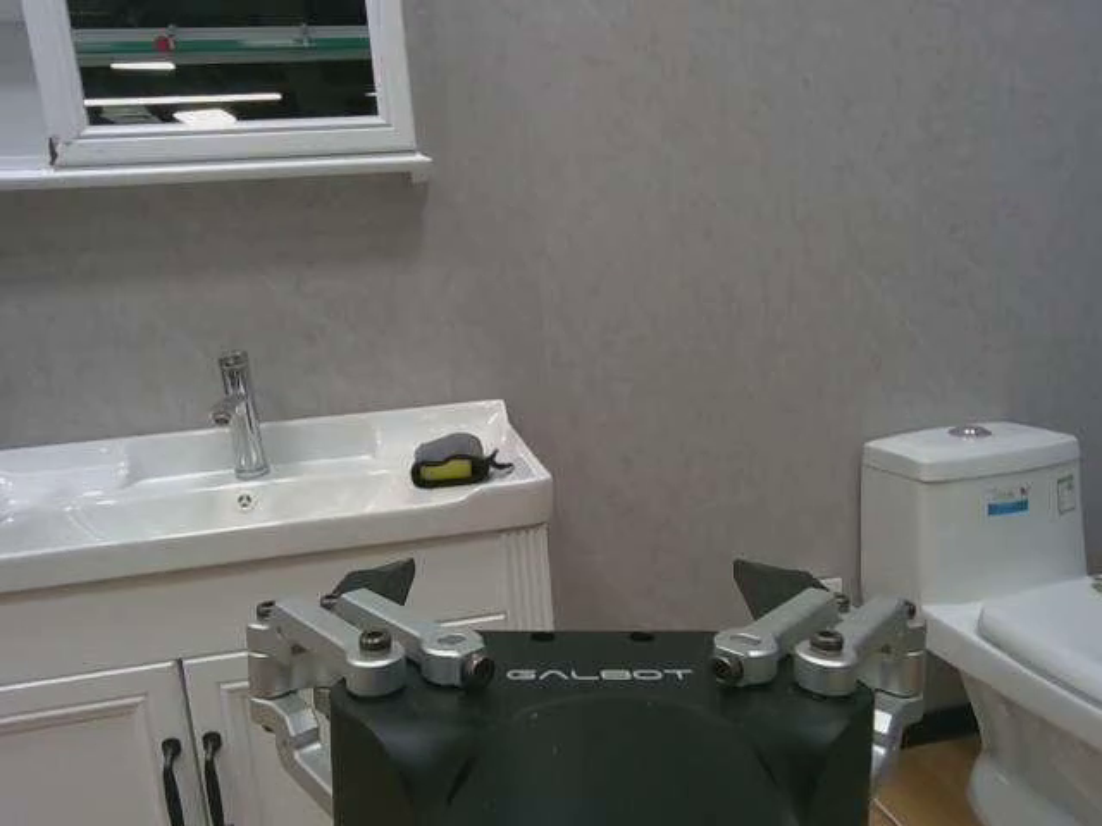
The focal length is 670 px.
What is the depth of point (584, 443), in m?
1.20
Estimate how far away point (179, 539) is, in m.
0.64
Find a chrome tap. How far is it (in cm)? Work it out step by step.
Position in the image: (235, 413)
Edges: (223, 354), (248, 479)
Apparent size = sqrt((248 - 223)^2 + (479 - 354)^2) = 127 px
Real size ≈ 19.4 cm
Distance = focal length * real size / apparent size = 670 * 19.4 / 127 = 102.3 cm
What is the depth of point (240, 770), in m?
0.70
